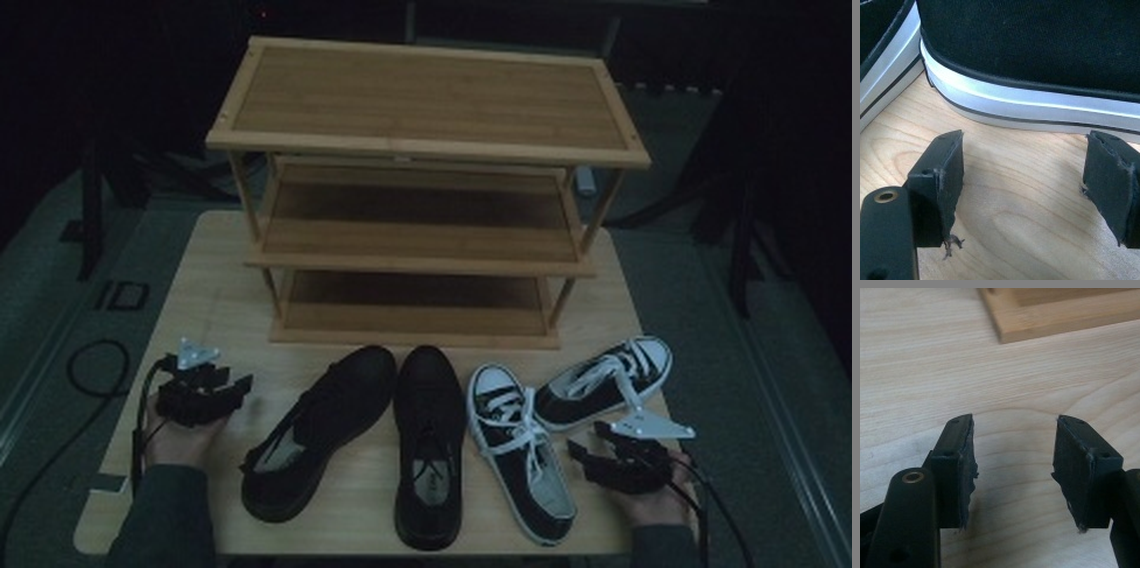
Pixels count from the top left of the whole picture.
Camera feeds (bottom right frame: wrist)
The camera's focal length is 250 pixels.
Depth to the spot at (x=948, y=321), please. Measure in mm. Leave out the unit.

173

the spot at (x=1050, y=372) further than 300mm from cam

no

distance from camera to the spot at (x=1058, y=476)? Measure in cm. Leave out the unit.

11.1

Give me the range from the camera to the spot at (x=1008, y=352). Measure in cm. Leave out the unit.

16.4

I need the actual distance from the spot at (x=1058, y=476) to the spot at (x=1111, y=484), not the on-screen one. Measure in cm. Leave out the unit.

3.6

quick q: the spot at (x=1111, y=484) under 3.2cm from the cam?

no

